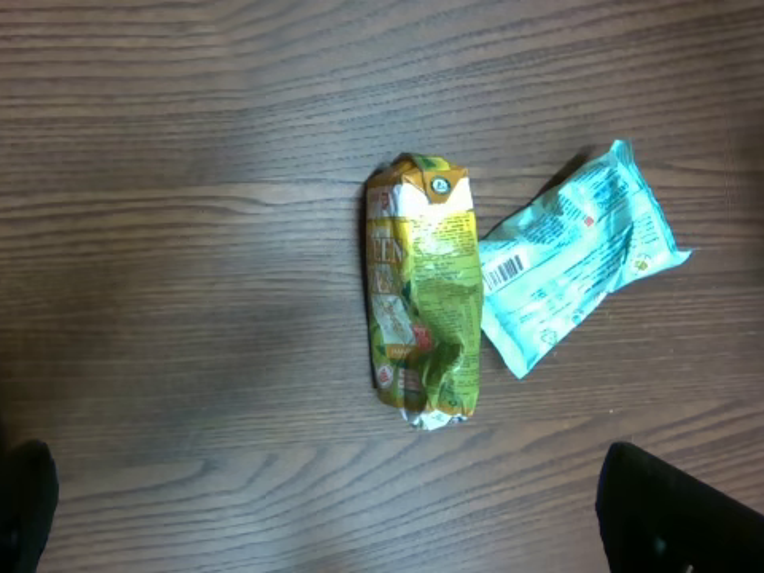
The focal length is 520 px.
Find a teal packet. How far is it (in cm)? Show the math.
Pixel: (588, 241)
Opposite edges: (531, 203), (600, 300)
Size in the image = sqrt((600 - 531)^2 + (300 - 203)^2) = 119 px
True size: about 7.0 cm
Distance from the camera = focal length * true size / size in the image = 520 * 7.0 / 119 = 30.6 cm
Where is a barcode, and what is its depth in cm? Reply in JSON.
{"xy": [510, 269], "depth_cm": 29.4}
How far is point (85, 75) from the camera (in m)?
0.273
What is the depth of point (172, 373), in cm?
30.0
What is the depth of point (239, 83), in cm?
28.4
